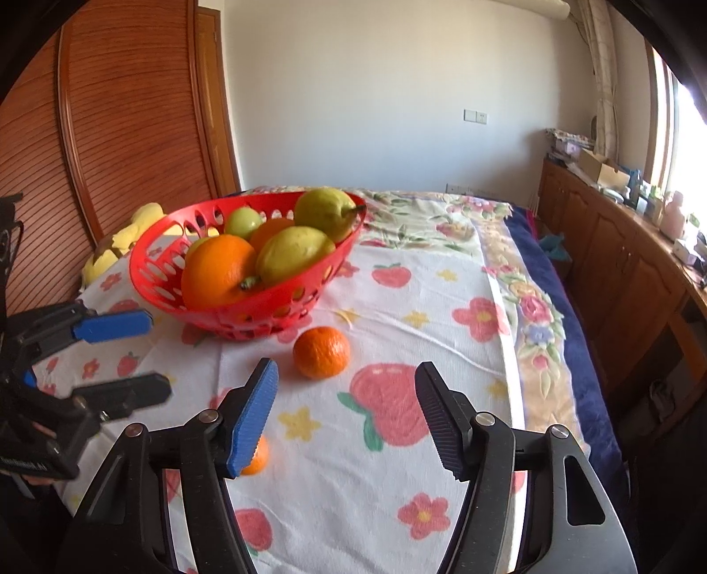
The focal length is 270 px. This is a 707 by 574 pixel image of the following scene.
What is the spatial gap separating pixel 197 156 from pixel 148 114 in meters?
0.375

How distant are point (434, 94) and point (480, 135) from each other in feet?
1.452

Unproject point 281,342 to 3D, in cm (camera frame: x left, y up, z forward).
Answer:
(6.2, -4.7, 25.1)

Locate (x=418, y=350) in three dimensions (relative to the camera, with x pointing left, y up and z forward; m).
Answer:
(-0.065, -0.052, 0.238)

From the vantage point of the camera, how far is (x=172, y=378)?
21.6cm

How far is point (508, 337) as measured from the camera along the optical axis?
9.15 inches

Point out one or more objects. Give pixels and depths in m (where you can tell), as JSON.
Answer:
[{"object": "red plastic basket", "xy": [154, 283], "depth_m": 0.223}, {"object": "wooden door", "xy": [110, 124]}]

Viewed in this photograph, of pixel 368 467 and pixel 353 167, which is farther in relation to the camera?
pixel 353 167

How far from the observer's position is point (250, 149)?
2003mm

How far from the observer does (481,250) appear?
868mm

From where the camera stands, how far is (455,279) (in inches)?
12.46

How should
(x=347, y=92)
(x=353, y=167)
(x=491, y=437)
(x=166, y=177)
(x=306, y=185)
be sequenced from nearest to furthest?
(x=491, y=437) < (x=166, y=177) < (x=347, y=92) < (x=353, y=167) < (x=306, y=185)

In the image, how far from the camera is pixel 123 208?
714 millimetres

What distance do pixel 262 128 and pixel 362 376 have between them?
227.6 centimetres

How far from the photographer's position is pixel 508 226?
1.005m

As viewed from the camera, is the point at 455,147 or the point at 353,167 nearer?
the point at 455,147

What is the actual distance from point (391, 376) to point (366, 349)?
0.120 feet

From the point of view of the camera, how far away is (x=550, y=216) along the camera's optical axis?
145.8cm
